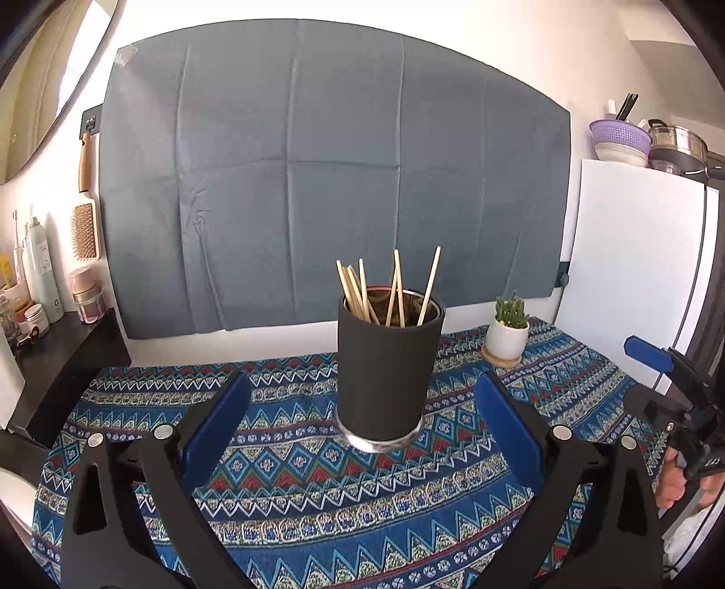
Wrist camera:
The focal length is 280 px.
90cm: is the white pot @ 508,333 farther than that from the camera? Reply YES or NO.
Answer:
NO.
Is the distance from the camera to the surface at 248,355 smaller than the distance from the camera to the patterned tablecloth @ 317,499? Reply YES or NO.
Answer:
NO.
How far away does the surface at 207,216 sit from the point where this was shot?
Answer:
Somewhere near 41.3cm.
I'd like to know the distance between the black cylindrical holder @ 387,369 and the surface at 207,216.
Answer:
Around 38.6cm, point to point.
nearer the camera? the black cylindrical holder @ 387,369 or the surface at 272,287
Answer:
That's the black cylindrical holder @ 387,369.
